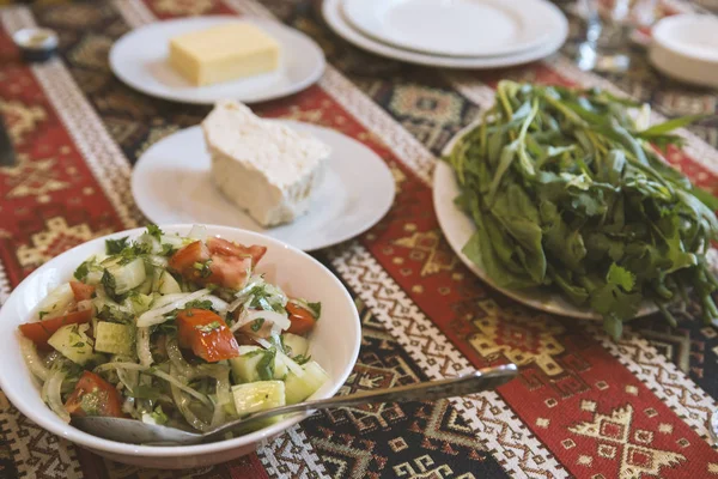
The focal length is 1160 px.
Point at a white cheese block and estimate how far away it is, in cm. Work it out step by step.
Location: (262, 163)
Edge pixels: (207, 116), (309, 204)
Span in pixels = sqrt((309 - 207)**2 + (204 - 116)**2) = 135 px
Actual span ~ 8.8 cm
Depth = focal length * actual span / span in pixels = 1160 * 8.8 / 135 = 75.6 cm
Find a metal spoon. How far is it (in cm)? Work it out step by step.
Location: (323, 404)
Edge pixels: (75, 425), (517, 371)
Span in pixels = sqrt((517 - 75)**2 + (425 - 371)**2) = 445 px
Actual span ~ 21.9 cm
Depth = focal length * actual span / span in pixels = 1160 * 21.9 / 445 = 57.1 cm
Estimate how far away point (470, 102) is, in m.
0.942
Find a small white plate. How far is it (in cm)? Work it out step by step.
Location: (204, 202)
Edge pixels: (132, 181), (393, 198)
Span in pixels = sqrt((393 - 132)**2 + (198 - 181)**2) = 262 px
Actual span ~ 17.7 cm
Depth = focal length * actual span / span in pixels = 1160 * 17.7 / 262 = 78.4 cm
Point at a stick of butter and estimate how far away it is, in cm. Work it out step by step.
Location: (224, 53)
Edge pixels: (170, 58), (279, 48)
Span in pixels = sqrt((279 - 170)**2 + (58 - 48)**2) = 109 px
Actual span ~ 8.7 cm
Depth = focal length * actual span / span in pixels = 1160 * 8.7 / 109 = 92.6 cm
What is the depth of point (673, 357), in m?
0.695
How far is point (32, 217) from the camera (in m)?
0.770
